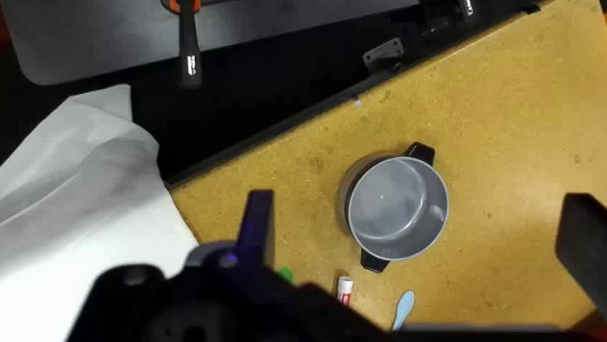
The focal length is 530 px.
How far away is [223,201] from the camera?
629mm

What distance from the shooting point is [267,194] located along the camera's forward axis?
155 mm

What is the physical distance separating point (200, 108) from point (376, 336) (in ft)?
4.227

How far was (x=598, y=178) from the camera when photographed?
2.382 ft

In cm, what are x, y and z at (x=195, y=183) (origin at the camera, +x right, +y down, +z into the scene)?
(-12.5, 1.4, 61.9)

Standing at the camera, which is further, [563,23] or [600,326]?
[600,326]

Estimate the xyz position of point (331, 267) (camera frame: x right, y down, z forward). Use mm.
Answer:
(35, 122, 674)

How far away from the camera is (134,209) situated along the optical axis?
60.9 centimetres

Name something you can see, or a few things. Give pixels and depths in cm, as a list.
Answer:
- grey two-handled pot (398, 208): 66.6 cm
- table (509, 100): 67.4 cm

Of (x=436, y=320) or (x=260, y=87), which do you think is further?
(x=260, y=87)

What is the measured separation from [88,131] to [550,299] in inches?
40.50

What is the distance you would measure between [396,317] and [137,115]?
2.863 feet

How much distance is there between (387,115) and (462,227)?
0.187 meters

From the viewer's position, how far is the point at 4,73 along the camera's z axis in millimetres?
1241

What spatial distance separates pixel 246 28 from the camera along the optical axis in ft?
1.757

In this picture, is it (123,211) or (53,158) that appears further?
(53,158)

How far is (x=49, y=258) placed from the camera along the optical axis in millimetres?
598

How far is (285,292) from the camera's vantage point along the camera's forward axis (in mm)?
98
